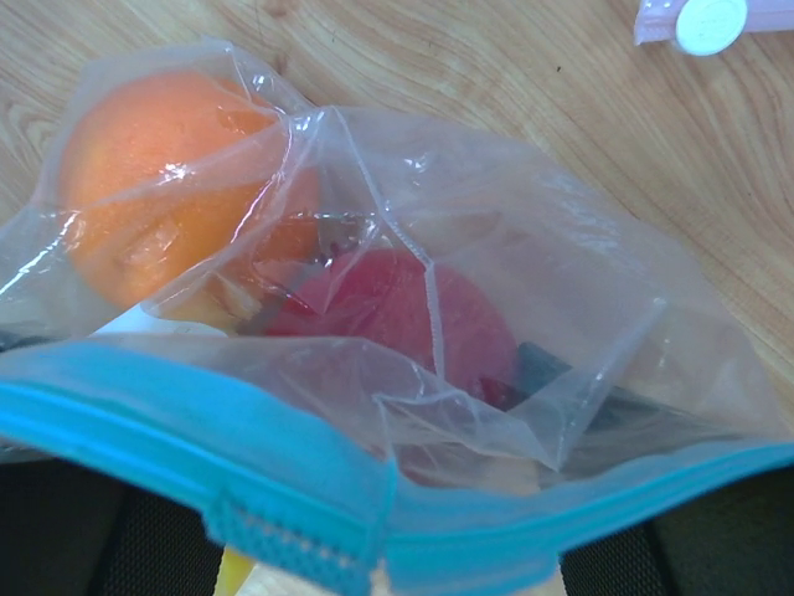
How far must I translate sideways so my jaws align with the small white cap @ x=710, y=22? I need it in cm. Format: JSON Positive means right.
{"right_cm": 8.2}

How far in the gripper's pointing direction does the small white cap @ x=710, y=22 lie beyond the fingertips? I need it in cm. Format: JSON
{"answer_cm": 4.9}

